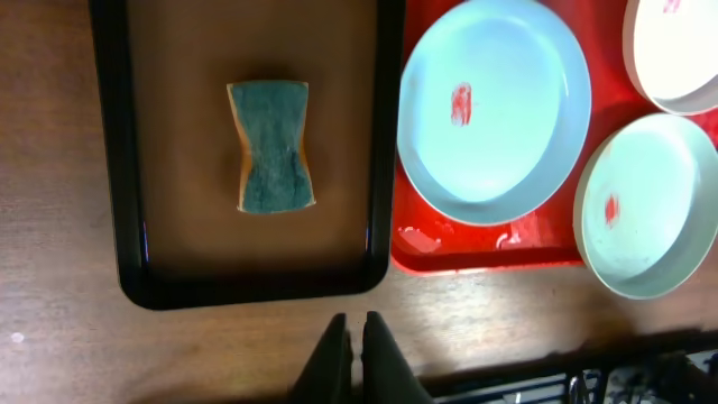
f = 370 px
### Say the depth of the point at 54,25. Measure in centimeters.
22.9cm

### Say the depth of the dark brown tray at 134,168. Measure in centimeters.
25.1cm

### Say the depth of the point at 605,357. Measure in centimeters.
43.0cm

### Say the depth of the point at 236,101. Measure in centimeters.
23.8cm

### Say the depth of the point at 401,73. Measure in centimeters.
26.1cm

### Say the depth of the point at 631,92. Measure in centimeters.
35.5cm

